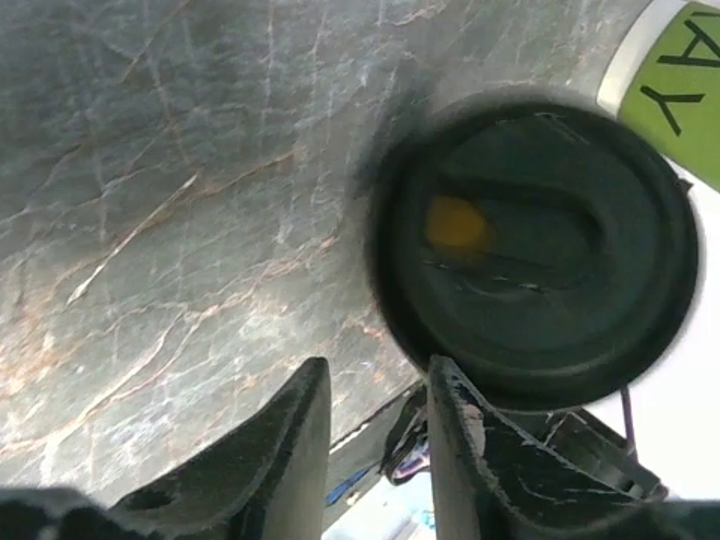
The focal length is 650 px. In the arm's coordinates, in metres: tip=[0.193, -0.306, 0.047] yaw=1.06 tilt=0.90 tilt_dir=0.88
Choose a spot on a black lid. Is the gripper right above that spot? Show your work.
Black lid: at (535, 254)
Going straight down, the gripper lands at: (250, 276)
Gap right in the picture ≈ 0.051 m
Gap up in the picture ≈ -0.001 m
Picture right, in the arm's axes = (cos(yaw), sin(yaw)) = (cos(1.06), sin(1.06)) = (0.489, 0.872)
Picture up, in the arm's axes = (-sin(yaw), cos(yaw)) = (-0.872, 0.489)
Move = gap right * picture right + gap up * picture up = 0.051 * (0.489, 0.872) + (-0.001) * (-0.872, 0.489) = (0.026, 0.044) m
New position = tip + move = (0.193, -0.306) + (0.026, 0.044) = (0.219, -0.262) m
Distance to move = sqrt(0.026^2 + 0.044^2) = 0.051 m
Lined up (within 0.02 m)? 0.051 >= 0.02, so no
